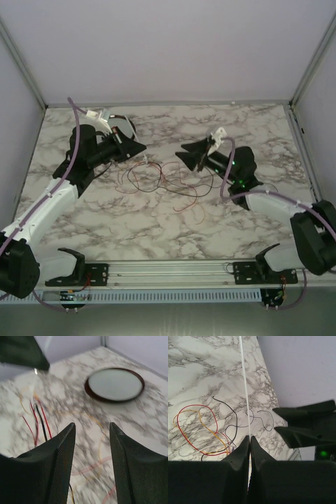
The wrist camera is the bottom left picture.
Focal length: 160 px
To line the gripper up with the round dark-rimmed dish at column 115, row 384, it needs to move 7.5 cm right.
